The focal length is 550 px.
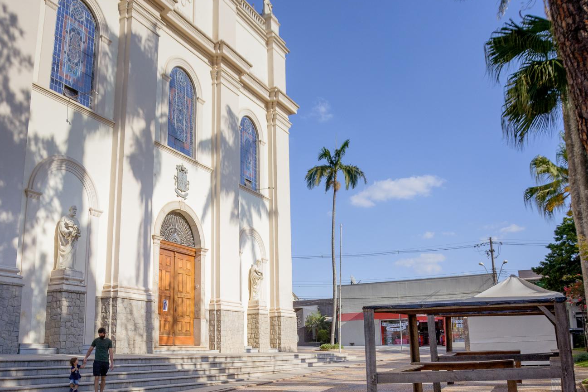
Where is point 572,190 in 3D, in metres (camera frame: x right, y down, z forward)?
(7.16, -0.15, 14.35)

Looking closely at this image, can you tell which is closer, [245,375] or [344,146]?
[245,375]

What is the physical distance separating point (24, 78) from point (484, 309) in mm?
10938

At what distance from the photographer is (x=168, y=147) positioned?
17.3 m

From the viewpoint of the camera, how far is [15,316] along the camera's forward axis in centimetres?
1145

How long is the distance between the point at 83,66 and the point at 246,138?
8.47 metres

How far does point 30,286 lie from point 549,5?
11.7 metres

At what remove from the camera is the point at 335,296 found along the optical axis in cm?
3090

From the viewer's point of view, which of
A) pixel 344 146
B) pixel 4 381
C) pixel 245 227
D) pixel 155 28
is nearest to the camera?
pixel 4 381

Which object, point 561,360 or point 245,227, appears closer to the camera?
point 561,360

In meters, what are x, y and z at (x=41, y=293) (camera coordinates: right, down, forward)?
(-5.88, 2.27, 12.68)

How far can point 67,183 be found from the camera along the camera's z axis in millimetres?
13899

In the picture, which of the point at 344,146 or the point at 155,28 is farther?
the point at 344,146

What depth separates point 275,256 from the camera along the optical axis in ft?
74.3

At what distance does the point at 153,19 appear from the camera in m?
17.3

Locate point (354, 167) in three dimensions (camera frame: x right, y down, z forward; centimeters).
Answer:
(371, -173, 3438)

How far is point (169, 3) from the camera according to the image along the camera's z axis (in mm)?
17780

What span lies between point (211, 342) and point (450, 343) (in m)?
7.81

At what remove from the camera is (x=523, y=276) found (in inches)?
2124

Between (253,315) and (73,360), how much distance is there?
11389mm

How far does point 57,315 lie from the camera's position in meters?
12.5

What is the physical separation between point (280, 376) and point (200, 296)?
484cm

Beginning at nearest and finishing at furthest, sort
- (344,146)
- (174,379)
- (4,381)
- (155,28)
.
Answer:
(4,381) → (174,379) → (155,28) → (344,146)
